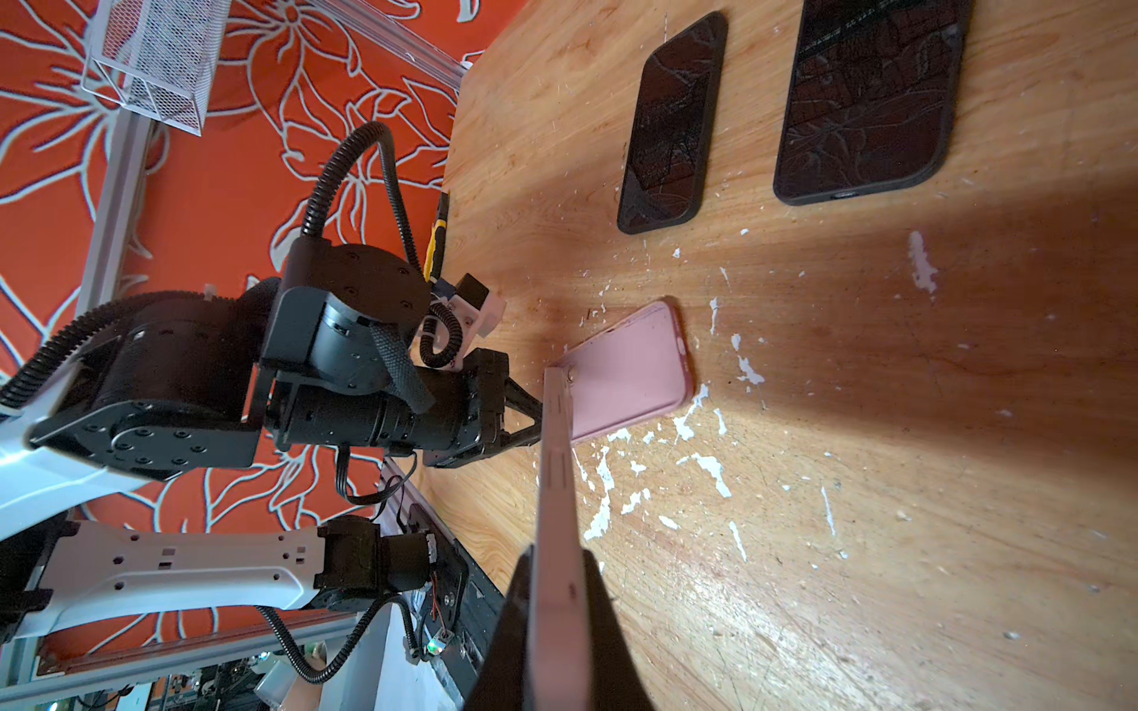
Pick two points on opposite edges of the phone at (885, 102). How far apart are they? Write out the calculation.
Physical size ≈ 8.4 cm
Endpoints: (789, 87), (953, 114)
Size in pixels = √((953 − 789)² + (114 − 87)²) = 166 px
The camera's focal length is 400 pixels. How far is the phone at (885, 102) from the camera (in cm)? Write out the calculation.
Distance = focal length × physical size ÷ size in pixels = 400 × 8.4 ÷ 166 = 20.2 cm
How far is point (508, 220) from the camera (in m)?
0.526
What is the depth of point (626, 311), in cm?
32.5
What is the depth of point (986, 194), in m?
0.168
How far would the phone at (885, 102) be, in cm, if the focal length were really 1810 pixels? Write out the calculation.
Distance = focal length × physical size ÷ size in pixels = 1810 × 8.4 ÷ 166 = 91.6 cm
